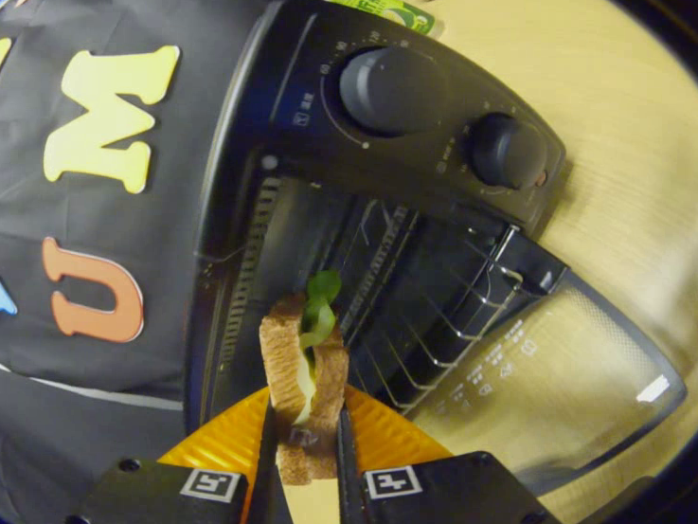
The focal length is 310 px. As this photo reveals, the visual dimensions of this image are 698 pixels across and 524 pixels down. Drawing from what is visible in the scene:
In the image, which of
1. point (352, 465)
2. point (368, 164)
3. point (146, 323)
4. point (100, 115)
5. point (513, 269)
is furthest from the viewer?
point (146, 323)

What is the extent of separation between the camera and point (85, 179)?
434 mm

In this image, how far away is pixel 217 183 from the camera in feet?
0.285

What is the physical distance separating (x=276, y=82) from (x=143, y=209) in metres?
0.579

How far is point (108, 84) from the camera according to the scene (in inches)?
14.08

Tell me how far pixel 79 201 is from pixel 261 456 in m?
0.697

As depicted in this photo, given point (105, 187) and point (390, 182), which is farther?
point (105, 187)

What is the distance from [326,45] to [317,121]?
0.032 m

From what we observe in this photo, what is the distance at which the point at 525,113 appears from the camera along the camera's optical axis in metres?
0.111

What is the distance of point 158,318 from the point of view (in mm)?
607

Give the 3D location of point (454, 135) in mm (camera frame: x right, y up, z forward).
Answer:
(43, 57, 106)

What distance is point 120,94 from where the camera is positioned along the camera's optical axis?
380 millimetres

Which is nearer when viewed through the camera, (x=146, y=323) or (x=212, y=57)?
(x=212, y=57)

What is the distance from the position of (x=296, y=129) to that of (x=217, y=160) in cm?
2.7

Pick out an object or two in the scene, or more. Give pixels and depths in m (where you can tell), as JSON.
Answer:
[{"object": "lowered glass door", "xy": [545, 385]}, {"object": "open toaster oven", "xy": [354, 206]}, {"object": "wire rack", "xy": [440, 300]}, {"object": "sandwich", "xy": [303, 367], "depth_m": 0.113}, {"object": "knobs", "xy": [392, 91], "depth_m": 0.078}]

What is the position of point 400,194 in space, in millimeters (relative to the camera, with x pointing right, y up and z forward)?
(20, 30, 115)

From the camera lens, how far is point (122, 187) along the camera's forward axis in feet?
1.539

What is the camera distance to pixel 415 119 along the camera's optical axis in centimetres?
8.6
